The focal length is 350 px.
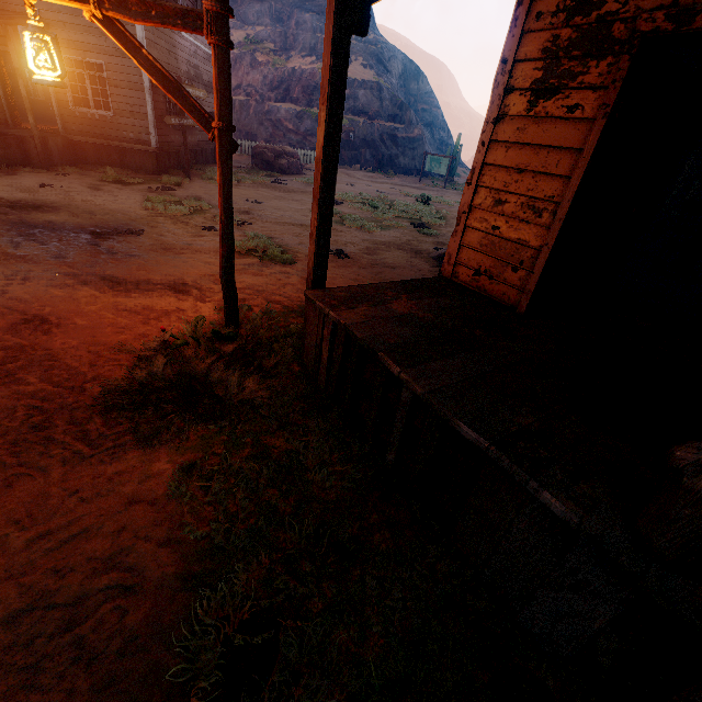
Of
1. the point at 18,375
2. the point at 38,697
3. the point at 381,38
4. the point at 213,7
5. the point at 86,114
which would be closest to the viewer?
the point at 38,697

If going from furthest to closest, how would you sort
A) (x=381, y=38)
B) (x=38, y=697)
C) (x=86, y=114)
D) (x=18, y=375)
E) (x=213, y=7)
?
(x=381, y=38), (x=86, y=114), (x=18, y=375), (x=213, y=7), (x=38, y=697)

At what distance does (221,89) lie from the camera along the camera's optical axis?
322 centimetres

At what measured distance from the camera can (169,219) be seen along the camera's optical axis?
8.80 m

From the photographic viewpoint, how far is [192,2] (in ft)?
49.1

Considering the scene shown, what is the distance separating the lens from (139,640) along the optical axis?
1789mm

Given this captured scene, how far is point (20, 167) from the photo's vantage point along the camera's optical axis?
1120cm

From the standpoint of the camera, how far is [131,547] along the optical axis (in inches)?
84.8

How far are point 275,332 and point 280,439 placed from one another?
5.77 ft

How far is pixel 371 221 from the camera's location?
12312 mm

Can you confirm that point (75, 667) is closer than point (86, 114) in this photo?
Yes

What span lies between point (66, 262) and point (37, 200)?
4.56 m

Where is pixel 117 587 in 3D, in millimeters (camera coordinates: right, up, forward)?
(-1308, -1326, 1970)

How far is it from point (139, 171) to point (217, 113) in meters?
13.1

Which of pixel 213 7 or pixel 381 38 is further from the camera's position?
pixel 381 38

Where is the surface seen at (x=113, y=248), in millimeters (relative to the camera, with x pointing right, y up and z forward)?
(-4451, 1922, 6578)

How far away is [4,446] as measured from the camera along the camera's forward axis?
2646 millimetres

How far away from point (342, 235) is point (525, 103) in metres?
6.96

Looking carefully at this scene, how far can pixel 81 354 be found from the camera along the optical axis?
372 cm

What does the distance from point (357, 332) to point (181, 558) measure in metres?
1.90

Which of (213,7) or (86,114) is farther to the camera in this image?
(86,114)

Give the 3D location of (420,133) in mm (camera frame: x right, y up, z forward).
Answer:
(6517, 20373, 32844)

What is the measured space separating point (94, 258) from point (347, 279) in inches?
174
